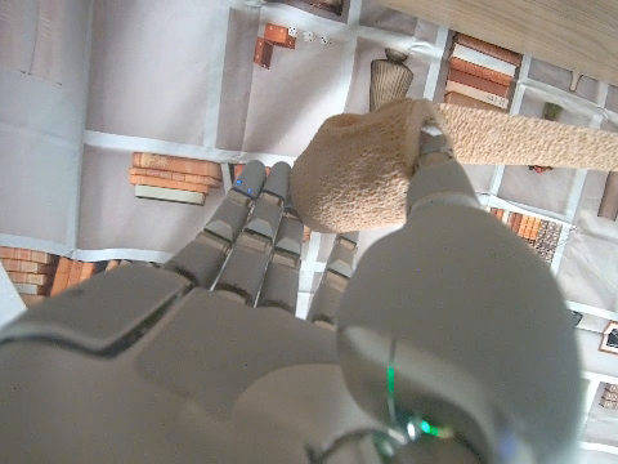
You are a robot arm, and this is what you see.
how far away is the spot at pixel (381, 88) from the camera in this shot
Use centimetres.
Approximately 47 centimetres.
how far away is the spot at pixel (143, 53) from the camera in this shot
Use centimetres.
Approximately 40 centimetres.
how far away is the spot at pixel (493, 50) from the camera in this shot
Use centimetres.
Approximately 49 centimetres.
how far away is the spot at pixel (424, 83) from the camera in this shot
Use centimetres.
Approximately 48 centimetres.
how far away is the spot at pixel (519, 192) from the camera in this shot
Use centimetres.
Approximately 54 centimetres.
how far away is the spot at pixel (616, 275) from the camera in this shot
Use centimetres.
Approximately 61 centimetres.
